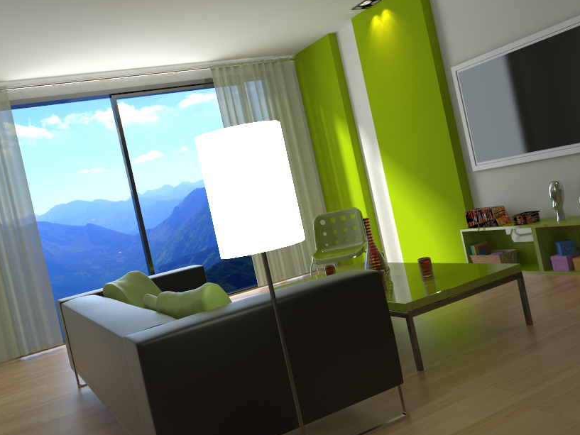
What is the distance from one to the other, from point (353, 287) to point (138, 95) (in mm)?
5060

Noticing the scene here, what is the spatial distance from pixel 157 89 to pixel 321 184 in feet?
7.36

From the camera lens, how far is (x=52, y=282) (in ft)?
40.0

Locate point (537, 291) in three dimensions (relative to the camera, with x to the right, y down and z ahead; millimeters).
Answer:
(1669, 497, 4196)

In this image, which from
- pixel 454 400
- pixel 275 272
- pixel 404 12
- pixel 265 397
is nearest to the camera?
pixel 265 397

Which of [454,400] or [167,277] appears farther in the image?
[167,277]

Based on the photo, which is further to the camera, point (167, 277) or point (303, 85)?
point (303, 85)

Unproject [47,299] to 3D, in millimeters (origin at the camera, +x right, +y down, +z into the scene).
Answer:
(-2353, 790, 6244)

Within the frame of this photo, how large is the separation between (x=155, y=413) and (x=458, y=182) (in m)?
4.05

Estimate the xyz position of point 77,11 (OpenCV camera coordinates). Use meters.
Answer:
(-1.56, -1.51, 4.65)

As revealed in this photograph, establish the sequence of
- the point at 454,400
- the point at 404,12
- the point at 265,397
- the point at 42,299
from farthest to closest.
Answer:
the point at 42,299 → the point at 404,12 → the point at 454,400 → the point at 265,397

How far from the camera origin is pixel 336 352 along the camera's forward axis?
244 centimetres

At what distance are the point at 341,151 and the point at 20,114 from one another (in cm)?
762

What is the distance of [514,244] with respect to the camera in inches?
205

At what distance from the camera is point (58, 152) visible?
1239 centimetres

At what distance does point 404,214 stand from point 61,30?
3577mm

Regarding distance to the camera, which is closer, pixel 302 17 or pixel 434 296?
pixel 434 296

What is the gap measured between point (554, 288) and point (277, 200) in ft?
9.55

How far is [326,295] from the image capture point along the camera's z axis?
2446 mm

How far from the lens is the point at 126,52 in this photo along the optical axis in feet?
19.8

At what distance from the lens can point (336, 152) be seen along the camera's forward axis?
729 centimetres

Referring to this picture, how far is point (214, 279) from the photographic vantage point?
13236mm

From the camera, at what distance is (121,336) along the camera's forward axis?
2.45 metres
